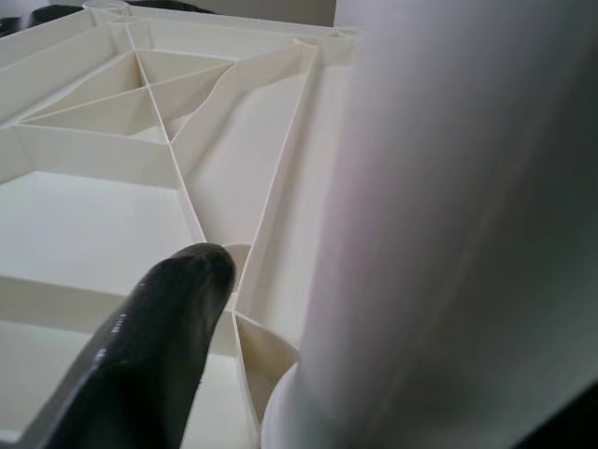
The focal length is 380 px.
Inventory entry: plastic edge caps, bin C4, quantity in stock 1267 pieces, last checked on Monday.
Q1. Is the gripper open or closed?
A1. Open

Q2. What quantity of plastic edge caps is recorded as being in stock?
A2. 1267 pieces

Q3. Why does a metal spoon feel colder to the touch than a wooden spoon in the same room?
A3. Metal conducts heat away from the hand faster than wood does.

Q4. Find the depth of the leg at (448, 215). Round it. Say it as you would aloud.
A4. five centimetres

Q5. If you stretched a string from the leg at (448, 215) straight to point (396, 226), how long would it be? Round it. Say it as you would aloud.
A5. one centimetre

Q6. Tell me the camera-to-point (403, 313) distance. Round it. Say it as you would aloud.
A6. six centimetres

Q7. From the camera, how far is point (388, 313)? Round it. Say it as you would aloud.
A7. six centimetres

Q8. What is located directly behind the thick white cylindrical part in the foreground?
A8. A white panel with raised ribs is behind the cylindrical part.

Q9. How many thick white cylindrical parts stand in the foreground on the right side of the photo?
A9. There is one thick white cylindrical part.

